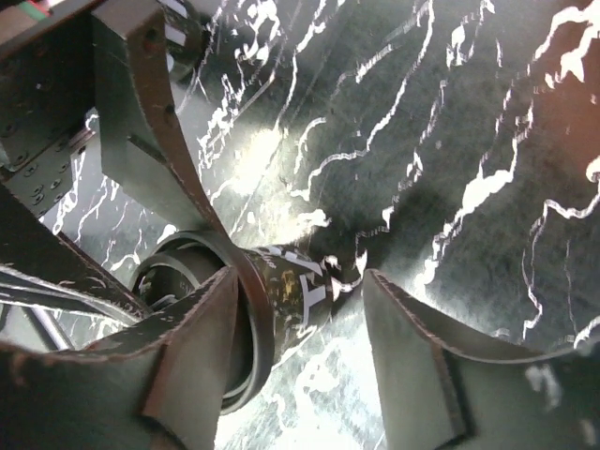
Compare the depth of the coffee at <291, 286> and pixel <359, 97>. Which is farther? pixel <359, 97>
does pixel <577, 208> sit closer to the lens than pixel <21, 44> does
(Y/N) N
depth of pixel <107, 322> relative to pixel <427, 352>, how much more about 29.8 cm
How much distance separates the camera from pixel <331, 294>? about 23.6 cm
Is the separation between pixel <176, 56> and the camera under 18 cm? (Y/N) N
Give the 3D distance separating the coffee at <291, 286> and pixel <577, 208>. about 14.4 cm
